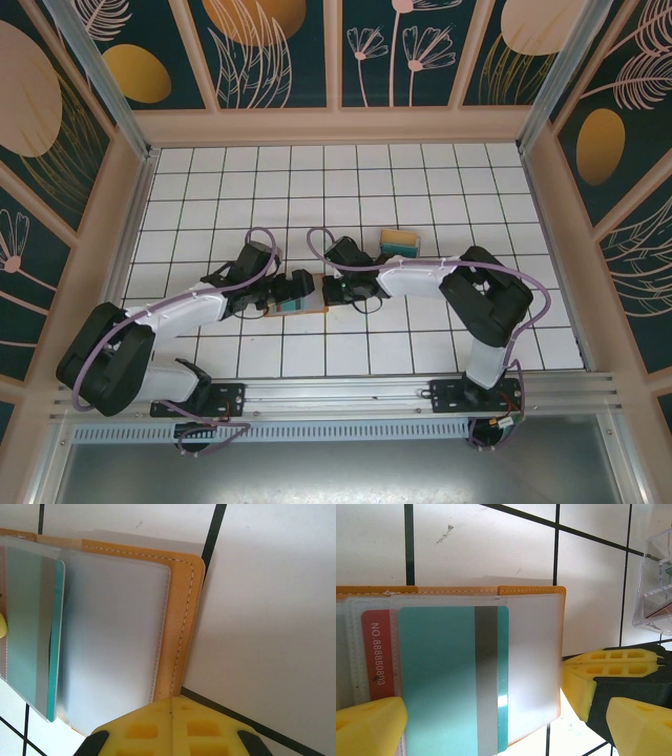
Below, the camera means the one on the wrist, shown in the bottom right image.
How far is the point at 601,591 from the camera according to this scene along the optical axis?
0.187 meters

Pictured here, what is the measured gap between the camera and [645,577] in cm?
22.0

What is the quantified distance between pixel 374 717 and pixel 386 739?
0.014 meters

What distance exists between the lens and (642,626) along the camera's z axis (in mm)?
234

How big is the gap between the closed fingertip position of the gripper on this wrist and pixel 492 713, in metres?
0.028

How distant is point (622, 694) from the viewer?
11.7cm

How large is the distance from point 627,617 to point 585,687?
129 mm

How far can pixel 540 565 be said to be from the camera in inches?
5.68

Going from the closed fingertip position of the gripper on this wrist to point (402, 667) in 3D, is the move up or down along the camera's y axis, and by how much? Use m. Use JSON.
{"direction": "up", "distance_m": 0.019}

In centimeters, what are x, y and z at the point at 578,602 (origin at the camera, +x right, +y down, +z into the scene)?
(6.2, -2.3, 17.1)

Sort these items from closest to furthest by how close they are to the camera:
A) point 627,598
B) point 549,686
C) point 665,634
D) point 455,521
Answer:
1. point 455,521
2. point 549,686
3. point 627,598
4. point 665,634

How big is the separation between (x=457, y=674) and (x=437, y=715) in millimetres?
22

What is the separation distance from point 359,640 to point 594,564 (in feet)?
0.578

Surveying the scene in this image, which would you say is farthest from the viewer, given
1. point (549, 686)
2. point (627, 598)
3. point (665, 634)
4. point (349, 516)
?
point (665, 634)

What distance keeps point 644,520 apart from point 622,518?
4.3 cm

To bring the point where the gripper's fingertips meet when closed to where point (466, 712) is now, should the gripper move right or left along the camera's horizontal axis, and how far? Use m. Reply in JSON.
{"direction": "left", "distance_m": 0.020}

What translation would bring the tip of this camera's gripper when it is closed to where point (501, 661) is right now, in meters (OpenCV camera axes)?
(-0.002, -0.017, 0.023)

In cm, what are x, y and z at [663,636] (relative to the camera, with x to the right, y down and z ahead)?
(21.1, 0.8, 27.1)

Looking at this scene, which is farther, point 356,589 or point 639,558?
point 639,558

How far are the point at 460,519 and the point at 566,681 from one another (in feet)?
0.411

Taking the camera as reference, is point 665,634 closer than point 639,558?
No

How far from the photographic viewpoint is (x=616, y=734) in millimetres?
87

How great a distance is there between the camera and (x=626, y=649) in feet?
0.496

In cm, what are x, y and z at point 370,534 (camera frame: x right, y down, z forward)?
(-5.8, -4.3, 9.0)

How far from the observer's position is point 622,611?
0.690ft

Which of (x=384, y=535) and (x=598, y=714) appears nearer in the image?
(x=384, y=535)

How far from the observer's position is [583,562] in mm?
169
